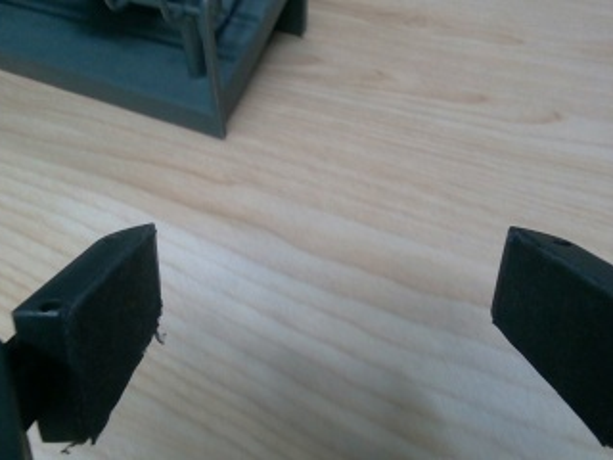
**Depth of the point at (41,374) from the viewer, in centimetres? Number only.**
6.1

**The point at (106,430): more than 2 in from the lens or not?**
yes

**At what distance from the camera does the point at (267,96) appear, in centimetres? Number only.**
20.2

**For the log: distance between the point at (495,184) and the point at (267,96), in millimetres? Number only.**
110

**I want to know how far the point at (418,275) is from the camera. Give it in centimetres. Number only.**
14.5

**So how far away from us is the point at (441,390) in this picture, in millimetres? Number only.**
123

